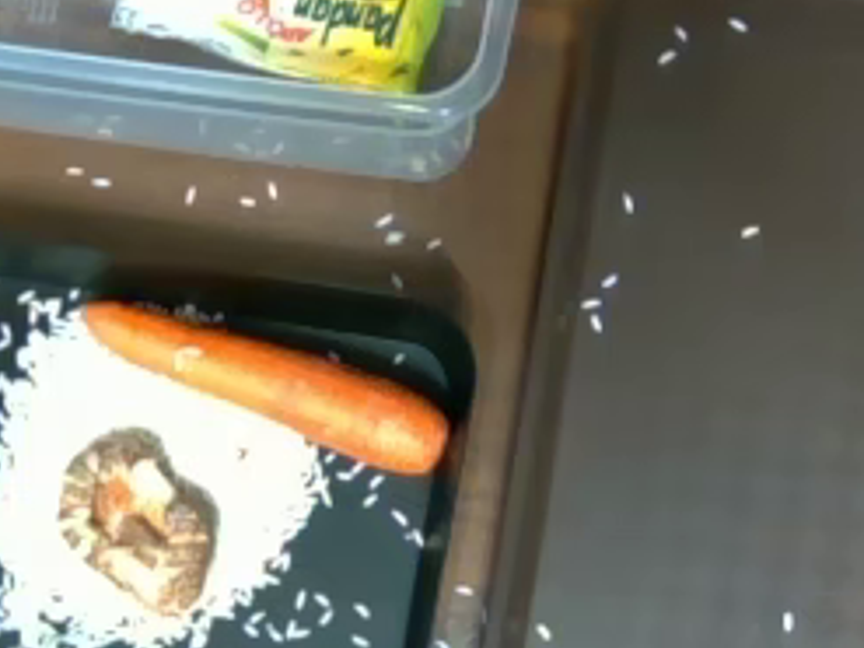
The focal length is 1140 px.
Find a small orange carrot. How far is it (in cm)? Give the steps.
Position in the image: (348, 408)
Opposite edges: (87, 305), (441, 447)
Size in pixels = √((441 - 87)² + (447 - 305)²) = 381 px
Actual size ≈ 13.8 cm
Depth = focal length · actual size / size in pixels = 1140 · 13.8 / 381 = 41.3 cm
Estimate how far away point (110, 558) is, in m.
0.388
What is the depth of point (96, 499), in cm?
39.1
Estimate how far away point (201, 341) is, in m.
0.401
